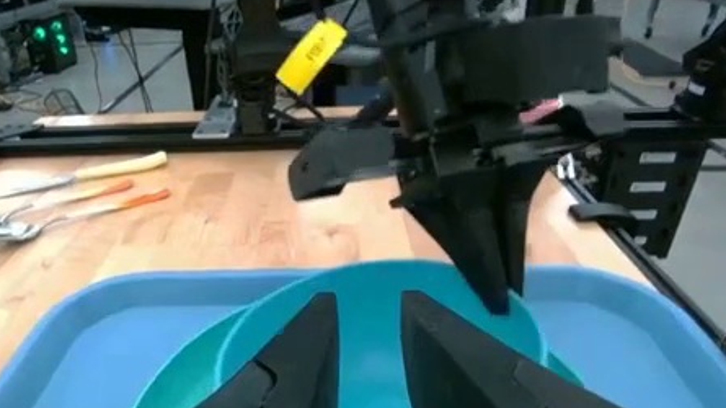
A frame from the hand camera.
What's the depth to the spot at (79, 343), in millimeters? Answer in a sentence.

Seen from the camera, the spot at (79, 343) lies at a depth of 359 millimeters.

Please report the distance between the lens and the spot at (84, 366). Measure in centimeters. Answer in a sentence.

In camera coordinates, the spot at (84, 366) has a depth of 34.0 centimeters.

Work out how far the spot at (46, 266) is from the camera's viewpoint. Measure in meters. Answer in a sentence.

Measured from the camera, the spot at (46, 266) is 0.443 meters away.

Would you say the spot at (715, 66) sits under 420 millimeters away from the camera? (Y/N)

N

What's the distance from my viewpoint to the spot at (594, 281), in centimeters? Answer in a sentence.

The camera sees the spot at (594, 281) at a depth of 41.8 centimeters.

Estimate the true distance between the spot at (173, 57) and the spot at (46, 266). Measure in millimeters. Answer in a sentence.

The segment joining the spot at (173, 57) and the spot at (46, 266) has a length of 3494 millimeters.

